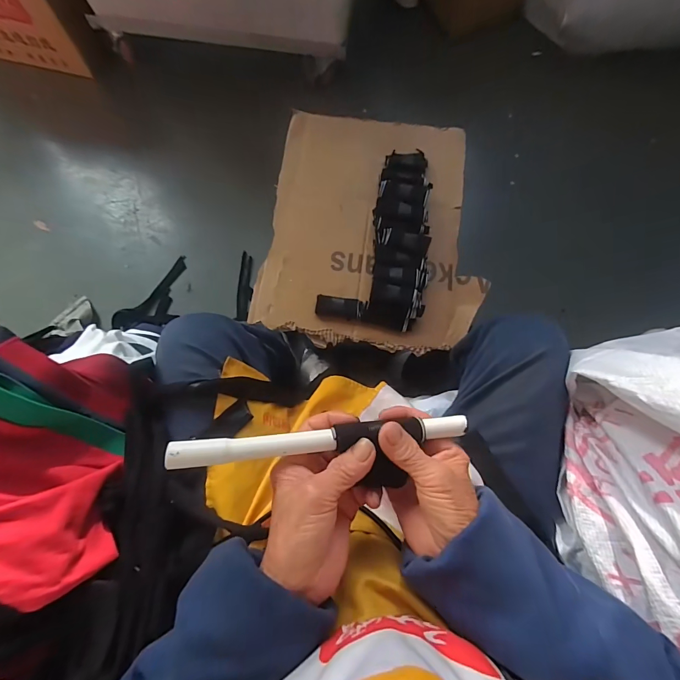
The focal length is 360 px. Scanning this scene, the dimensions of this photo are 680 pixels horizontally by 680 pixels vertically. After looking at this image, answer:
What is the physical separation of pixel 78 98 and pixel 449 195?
1.326 meters

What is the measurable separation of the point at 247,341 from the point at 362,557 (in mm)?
317

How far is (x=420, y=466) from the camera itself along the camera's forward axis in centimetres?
26.3

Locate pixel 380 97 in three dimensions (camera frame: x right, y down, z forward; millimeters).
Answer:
(158, -936, 1397)

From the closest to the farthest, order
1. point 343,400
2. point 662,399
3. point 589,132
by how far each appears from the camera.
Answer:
point 662,399 < point 343,400 < point 589,132

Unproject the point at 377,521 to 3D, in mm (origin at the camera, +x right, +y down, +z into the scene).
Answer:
(36, 173, 344)

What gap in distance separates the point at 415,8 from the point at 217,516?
5.345 feet

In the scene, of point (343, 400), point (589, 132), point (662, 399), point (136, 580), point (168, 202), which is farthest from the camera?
point (589, 132)

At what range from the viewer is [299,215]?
2.101 feet

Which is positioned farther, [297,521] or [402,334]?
[402,334]

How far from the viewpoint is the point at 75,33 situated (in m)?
1.053

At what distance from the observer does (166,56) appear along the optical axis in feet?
3.881

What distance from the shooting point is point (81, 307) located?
930 millimetres

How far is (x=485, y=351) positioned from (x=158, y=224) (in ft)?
3.096

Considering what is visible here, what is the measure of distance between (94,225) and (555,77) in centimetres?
161.8

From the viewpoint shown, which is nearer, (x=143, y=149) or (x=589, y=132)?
(x=143, y=149)

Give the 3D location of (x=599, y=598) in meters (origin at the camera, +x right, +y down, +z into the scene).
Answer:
(0.189, 0.188, 0.263)

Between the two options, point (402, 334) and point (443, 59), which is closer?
point (402, 334)

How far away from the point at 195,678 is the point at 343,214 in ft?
2.013

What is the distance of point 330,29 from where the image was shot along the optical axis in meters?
0.983

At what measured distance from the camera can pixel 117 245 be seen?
100.9cm

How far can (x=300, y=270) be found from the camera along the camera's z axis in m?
0.615

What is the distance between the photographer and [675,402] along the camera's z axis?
303 mm
